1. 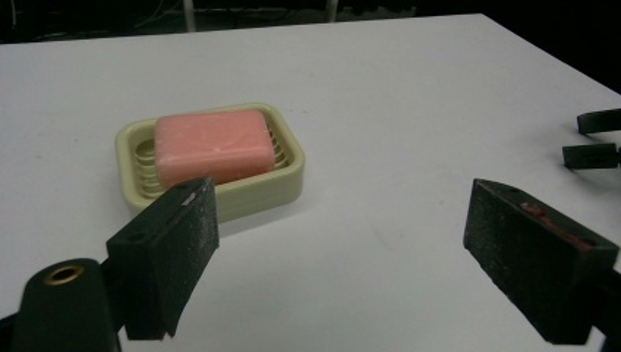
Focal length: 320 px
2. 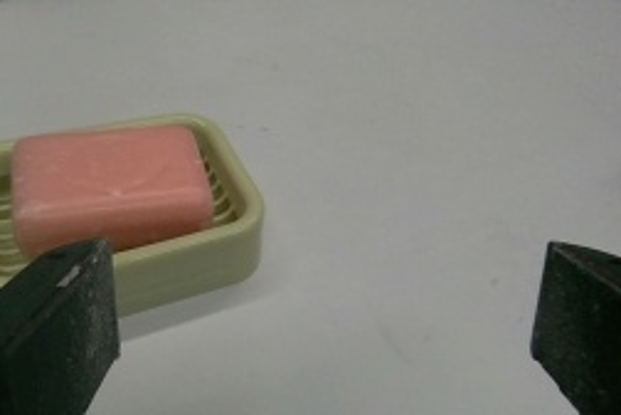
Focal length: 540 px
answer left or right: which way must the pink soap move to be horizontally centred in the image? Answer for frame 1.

Right.

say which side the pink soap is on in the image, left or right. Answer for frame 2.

Left.

